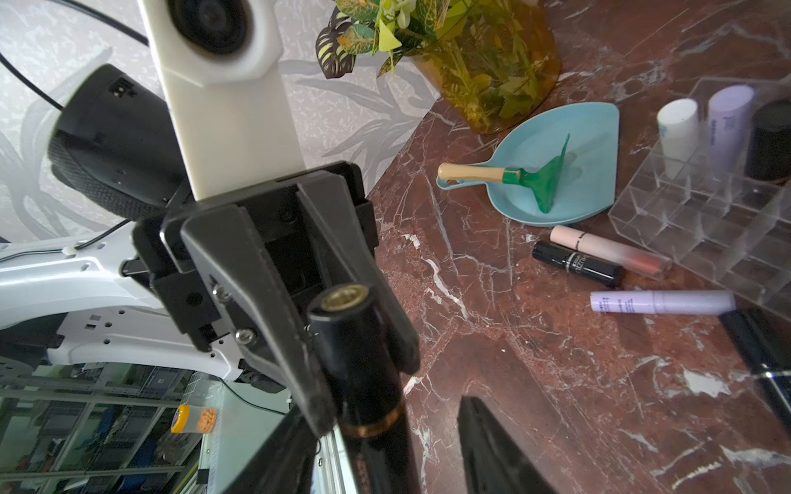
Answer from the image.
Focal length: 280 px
Measured at the fingertips, my distance to the organizer at pixel [674, 220] is 11 in.
The lilac tube at pixel [698, 302] is located 10 in from the end effector's fingertips.
